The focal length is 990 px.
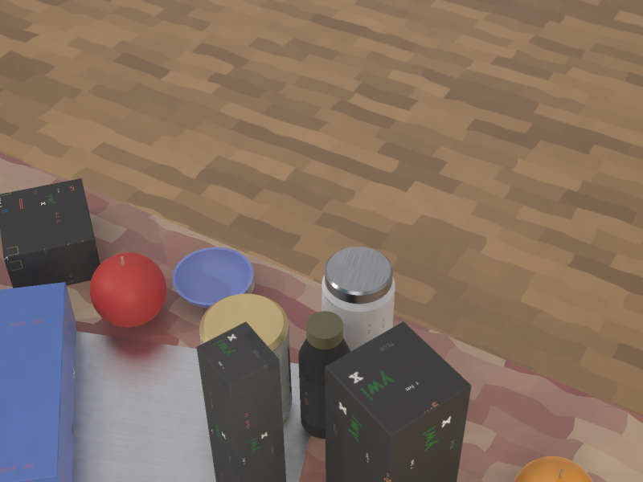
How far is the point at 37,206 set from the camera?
1012 millimetres

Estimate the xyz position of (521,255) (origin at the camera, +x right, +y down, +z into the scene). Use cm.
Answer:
(45.4, 3.2, 225.4)

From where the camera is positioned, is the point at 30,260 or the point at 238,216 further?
the point at 238,216

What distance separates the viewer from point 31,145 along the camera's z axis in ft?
8.410

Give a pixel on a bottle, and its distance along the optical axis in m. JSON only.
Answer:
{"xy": [312, 367], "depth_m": 0.808}

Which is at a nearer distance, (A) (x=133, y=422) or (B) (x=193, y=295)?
(A) (x=133, y=422)

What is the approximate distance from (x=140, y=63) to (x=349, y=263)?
6.903ft

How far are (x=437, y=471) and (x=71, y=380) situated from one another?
14.39 inches

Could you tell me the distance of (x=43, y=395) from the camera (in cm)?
83.0

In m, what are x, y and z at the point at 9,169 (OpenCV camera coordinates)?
(-0.360, -0.082, 1.143)

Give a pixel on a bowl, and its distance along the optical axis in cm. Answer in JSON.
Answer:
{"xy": [212, 275], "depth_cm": 101.0}

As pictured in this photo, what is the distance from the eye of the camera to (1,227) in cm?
99.0

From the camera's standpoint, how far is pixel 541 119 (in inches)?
103.40

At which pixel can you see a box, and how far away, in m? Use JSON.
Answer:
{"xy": [47, 234], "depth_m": 0.982}

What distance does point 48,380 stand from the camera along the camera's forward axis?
84.2 centimetres

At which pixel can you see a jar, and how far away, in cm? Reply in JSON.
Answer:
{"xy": [359, 293], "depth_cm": 84.7}

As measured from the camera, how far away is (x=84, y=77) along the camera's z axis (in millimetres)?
2785

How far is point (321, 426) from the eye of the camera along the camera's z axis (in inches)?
33.67

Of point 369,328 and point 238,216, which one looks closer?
point 369,328

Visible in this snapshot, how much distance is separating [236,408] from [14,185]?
55.0cm

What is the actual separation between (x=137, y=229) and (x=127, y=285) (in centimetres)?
15.7
